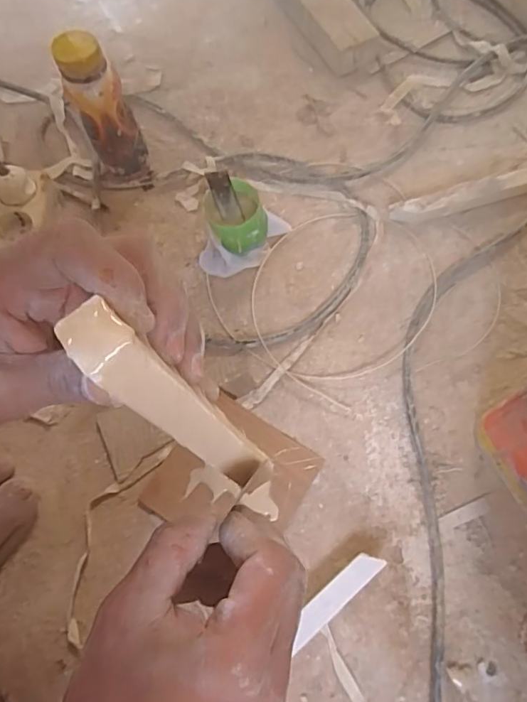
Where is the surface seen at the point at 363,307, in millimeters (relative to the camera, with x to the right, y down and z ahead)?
(102, -45, 487)

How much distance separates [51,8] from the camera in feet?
2.23

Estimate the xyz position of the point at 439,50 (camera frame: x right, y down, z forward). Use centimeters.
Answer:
(22.3, -37.8, 59.6)

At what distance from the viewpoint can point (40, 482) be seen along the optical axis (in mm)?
460

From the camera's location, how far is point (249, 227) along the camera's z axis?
1.558 ft

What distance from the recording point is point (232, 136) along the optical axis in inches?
23.00

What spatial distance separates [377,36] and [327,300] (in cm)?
34.2

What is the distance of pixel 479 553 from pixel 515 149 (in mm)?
435

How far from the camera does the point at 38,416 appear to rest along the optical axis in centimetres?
47.3

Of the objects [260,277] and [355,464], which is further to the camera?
[260,277]

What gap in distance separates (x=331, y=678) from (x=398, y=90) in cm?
59.7

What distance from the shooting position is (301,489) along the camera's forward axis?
16.93 inches

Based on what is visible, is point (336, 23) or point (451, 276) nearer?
point (451, 276)

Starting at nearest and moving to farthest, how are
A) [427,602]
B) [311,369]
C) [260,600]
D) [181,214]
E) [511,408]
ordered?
[260,600] < [511,408] < [427,602] < [311,369] < [181,214]

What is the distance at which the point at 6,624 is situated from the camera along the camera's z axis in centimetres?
41.9

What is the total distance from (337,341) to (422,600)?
232 mm

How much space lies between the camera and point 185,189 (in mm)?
559

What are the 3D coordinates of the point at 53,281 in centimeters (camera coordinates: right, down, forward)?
(-7.4, -2.6, 18.9)

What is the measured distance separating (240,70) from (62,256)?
53.7 cm

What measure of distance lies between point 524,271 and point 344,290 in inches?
7.35

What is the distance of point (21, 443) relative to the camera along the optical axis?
478 mm

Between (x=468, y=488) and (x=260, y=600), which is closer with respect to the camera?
(x=260, y=600)

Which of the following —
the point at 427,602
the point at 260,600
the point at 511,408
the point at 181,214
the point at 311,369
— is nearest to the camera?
the point at 260,600
